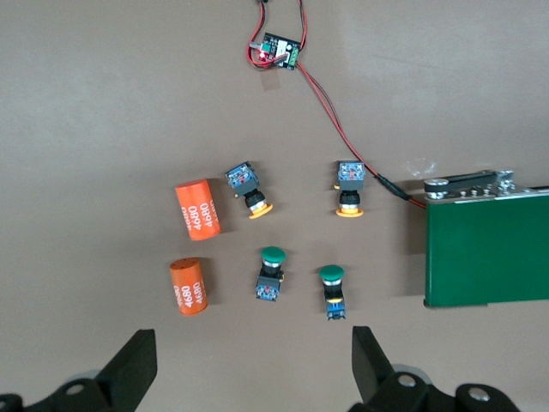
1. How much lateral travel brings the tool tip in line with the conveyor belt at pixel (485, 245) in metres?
right: 0.283
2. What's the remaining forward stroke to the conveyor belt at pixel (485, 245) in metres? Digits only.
0.268
